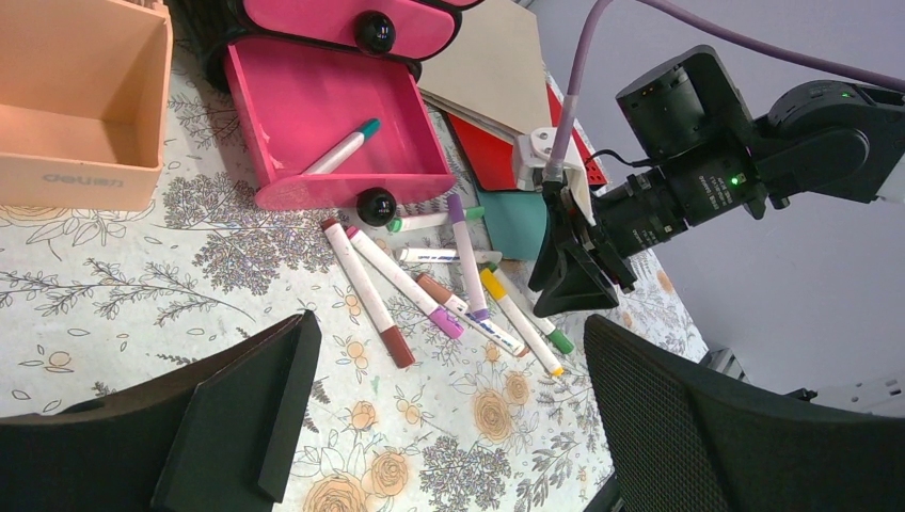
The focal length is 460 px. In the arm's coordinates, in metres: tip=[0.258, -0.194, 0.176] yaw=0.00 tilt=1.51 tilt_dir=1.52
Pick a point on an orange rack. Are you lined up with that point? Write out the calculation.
Orange rack: pixel (75, 107)
Where the gripper would land if lowered straight down: (265, 429)
Gap right in the image ~ -0.150 m
Gap up in the image ~ 0.148 m
Image right, in the arm's axes = (cos(yaw), sin(yaw)) = (cos(0.00), sin(0.00)) = (1.000, 0.000)
Image up, in the arm's axes = (-sin(yaw), cos(yaw)) = (0.000, 1.000)
Move = gap right * image right + gap up * image up = -0.150 * (1.000, 0.000) + 0.148 * (0.000, 1.000) = (-0.150, 0.148) m
Goal = tip + move = (0.258, -0.194) + (-0.150, 0.148) = (0.108, -0.046) m
Distance to move = sqrt((-0.150)**2 + 0.148**2) = 0.211 m
Lined up (within 0.02 m)? 0.211 >= 0.02, so no
